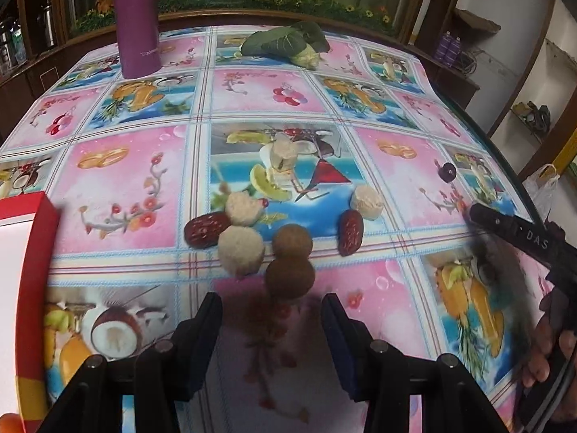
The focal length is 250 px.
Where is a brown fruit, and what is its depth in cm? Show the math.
Location: (291, 240)
Edges: (272, 240), (312, 240)
Size in the image = 312 - 272 = 40 px
Real size ≈ 2.2 cm
Depth = focal length × real size / size in the image = 250 × 2.2 / 40 = 13.8 cm
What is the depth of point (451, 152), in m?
0.26
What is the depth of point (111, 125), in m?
0.20
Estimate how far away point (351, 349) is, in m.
0.08
